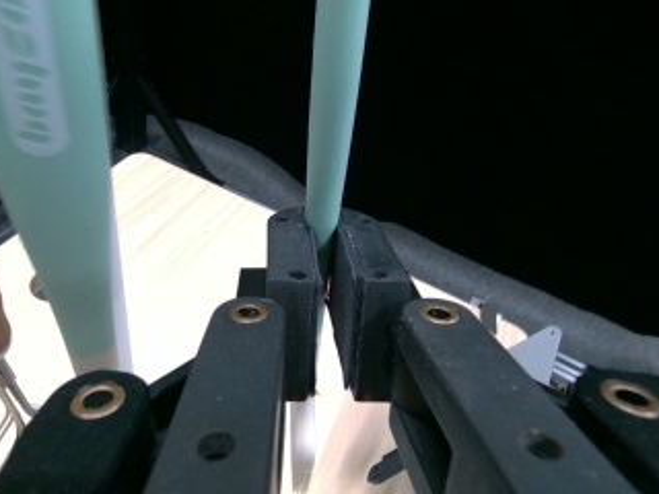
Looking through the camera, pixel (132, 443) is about 5.3 cm away.
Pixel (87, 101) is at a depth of 6.3 cm.
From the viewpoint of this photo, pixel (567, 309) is 146.7 cm away.
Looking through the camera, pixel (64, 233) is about 7.6 cm away.
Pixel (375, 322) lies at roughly 8.6 cm from the camera.
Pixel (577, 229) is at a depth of 125.5 cm.
